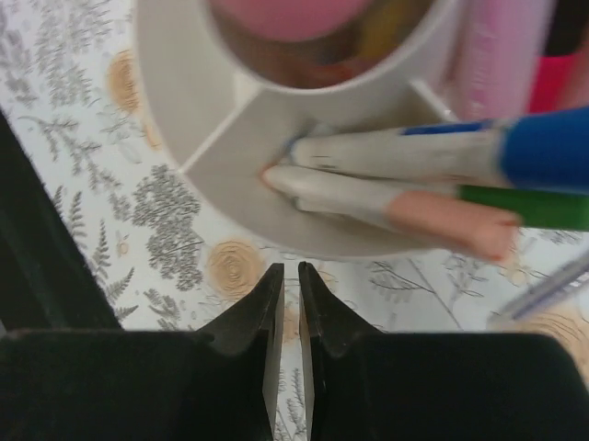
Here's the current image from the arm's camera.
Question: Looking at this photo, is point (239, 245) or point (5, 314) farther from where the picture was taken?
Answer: Point (5, 314) is more distant.

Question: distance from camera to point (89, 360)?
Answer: 32 mm or so.

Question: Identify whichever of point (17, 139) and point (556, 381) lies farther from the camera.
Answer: It's point (17, 139).

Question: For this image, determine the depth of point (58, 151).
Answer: Depth: 270 mm.

